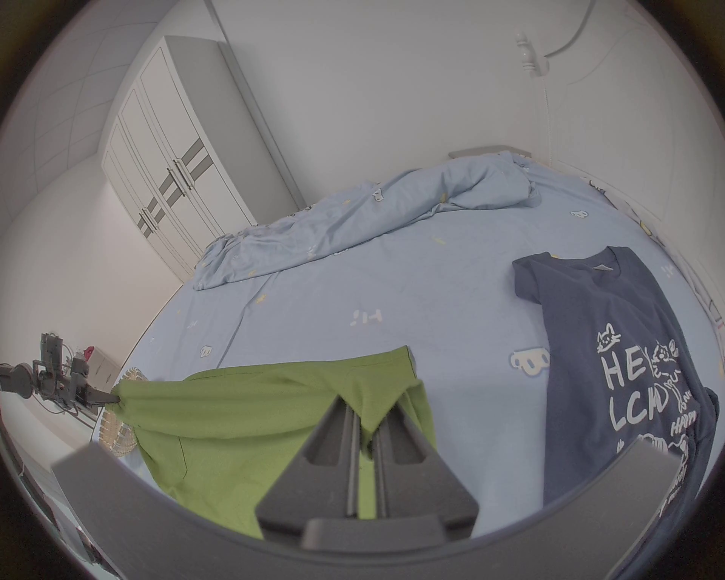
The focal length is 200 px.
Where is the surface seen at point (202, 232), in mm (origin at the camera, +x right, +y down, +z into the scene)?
(-1204, -442, 1194)

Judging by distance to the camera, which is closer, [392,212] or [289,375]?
[289,375]

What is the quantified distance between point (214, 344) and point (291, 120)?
4.783 feet

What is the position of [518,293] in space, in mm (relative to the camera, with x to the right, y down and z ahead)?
(217, 5, 226)

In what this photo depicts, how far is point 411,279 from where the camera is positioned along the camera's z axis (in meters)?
0.328

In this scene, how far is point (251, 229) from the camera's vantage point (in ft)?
3.136

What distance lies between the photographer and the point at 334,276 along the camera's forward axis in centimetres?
41.4

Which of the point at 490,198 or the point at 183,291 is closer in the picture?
the point at 490,198

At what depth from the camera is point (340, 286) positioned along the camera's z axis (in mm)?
382

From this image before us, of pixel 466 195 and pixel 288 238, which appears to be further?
pixel 288 238

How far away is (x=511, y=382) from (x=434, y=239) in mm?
305

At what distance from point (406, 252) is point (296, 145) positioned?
1.353 meters

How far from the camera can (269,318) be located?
0.386 meters

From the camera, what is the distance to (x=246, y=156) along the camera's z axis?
3.277 feet

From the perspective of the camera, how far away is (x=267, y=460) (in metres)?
0.159

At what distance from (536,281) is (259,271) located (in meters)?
0.666

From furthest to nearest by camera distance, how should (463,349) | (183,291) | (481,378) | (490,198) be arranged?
(183,291), (490,198), (463,349), (481,378)

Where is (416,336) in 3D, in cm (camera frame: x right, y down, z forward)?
(7.2, 6.0, 24.6)

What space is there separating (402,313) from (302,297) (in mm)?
218

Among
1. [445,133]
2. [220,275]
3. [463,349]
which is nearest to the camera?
[463,349]

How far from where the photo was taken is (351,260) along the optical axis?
0.438 m

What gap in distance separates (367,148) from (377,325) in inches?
52.01

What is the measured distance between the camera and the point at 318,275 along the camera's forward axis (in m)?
0.440
